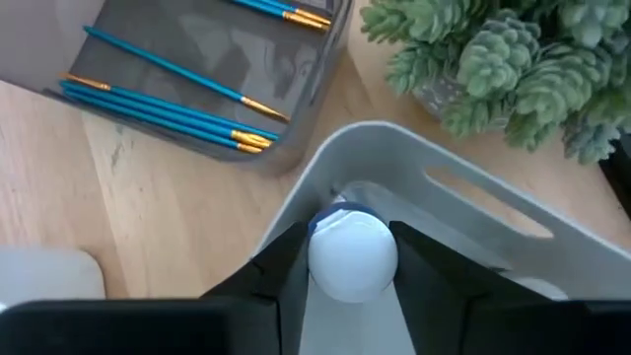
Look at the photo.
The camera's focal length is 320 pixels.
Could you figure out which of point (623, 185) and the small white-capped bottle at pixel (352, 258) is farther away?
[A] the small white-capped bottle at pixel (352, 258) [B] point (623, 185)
[B] point (623, 185)
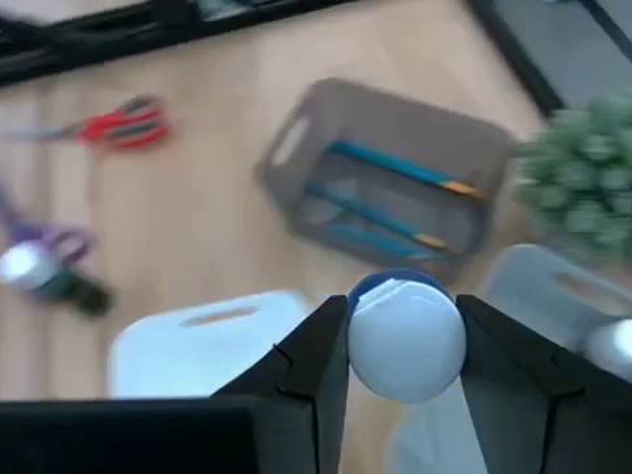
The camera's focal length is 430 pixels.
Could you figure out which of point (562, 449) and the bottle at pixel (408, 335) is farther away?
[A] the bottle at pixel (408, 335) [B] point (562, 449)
[A] the bottle at pixel (408, 335)
